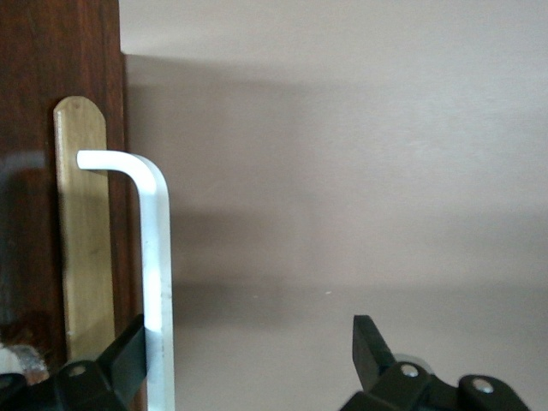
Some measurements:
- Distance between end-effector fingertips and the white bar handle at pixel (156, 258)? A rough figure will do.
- around 7 cm
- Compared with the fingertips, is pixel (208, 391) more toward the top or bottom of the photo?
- bottom
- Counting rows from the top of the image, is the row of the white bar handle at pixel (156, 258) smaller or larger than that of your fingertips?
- smaller
